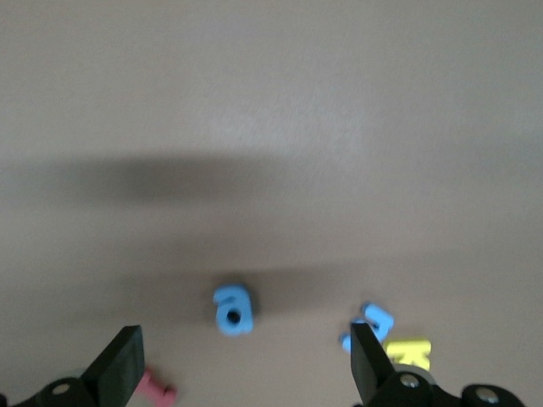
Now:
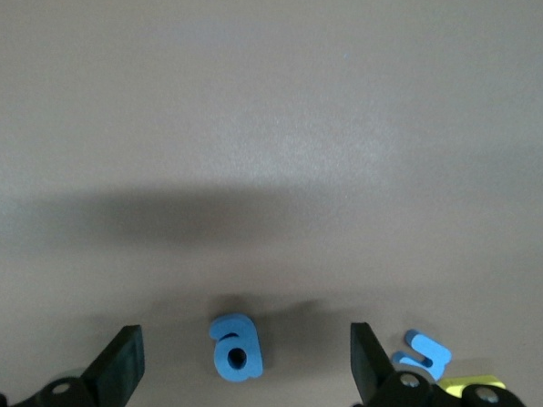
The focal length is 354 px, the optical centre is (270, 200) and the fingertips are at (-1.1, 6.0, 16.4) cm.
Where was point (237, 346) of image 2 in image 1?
[234, 309]
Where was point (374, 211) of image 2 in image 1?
[349, 187]
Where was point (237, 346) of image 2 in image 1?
[234, 309]
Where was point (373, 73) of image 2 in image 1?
[354, 71]
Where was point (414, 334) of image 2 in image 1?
[368, 302]
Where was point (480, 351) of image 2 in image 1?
[416, 320]
